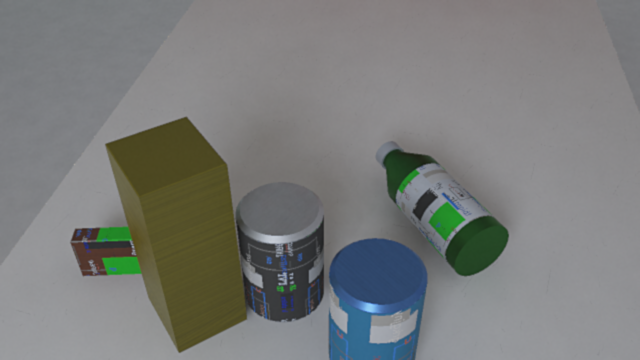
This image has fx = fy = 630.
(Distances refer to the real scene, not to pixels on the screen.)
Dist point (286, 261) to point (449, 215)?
17 cm
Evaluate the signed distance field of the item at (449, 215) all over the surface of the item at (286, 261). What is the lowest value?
11 cm
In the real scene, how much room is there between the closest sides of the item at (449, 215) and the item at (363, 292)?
8 cm
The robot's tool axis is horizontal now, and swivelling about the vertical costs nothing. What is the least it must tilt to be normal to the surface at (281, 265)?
0 deg
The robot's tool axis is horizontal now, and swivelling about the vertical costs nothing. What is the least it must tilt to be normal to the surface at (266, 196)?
90 deg
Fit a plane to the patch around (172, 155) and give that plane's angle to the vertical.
90 deg
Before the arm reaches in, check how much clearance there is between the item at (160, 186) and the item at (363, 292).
8 cm
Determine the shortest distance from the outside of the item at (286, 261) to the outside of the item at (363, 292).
3 cm
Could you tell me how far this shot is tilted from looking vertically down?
50 deg
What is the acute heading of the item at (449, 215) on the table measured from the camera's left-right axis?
63 deg
